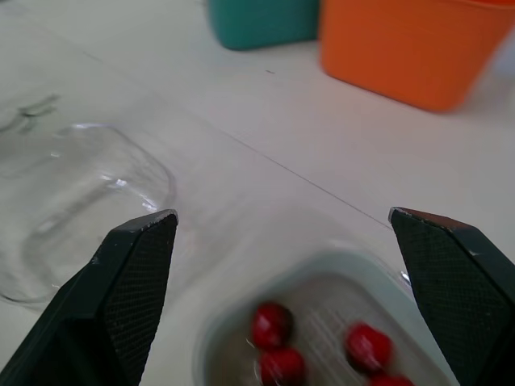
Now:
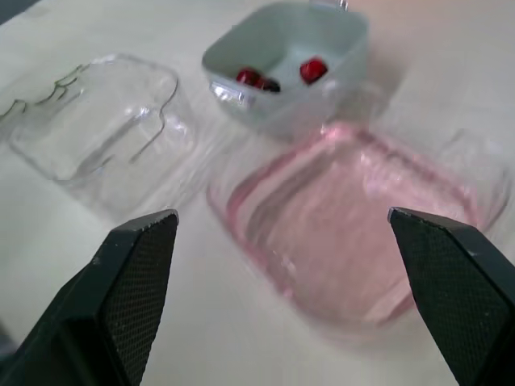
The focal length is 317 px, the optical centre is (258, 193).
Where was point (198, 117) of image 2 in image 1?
[181, 205]
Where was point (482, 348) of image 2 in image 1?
on the gripper
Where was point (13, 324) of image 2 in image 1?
out of view
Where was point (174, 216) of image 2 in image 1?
on the gripper
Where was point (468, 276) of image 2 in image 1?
on the gripper
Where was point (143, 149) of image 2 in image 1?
hidden
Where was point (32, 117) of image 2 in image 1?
out of view
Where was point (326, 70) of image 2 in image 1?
hidden
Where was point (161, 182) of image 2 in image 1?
hidden
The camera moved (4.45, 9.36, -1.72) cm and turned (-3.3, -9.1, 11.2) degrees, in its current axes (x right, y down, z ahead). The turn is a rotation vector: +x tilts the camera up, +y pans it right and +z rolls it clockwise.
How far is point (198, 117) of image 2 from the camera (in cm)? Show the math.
Same point in image 1: (181, 205)
Lens distortion: small
Corrected for the turn = (181, 205) rotated by (3.3, 9.1, -11.2) degrees = (234, 196)
Disparity in y = 196 - 117 = 79 px
Pixels from centre = 196 - 193 = 3 px
Depth = (focal length · move down - pixels from centre · move ahead) / disparity = (317 · 9.36 - 3 · (-1.72)) / 79 = (2967.12 - (-5.16)) / 79 = 2972.28 / 79 = 37.6 cm
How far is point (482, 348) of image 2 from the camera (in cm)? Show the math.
Same point in image 1: it moves with the camera, so can't triangulate
Depth ≈ 6.2 cm
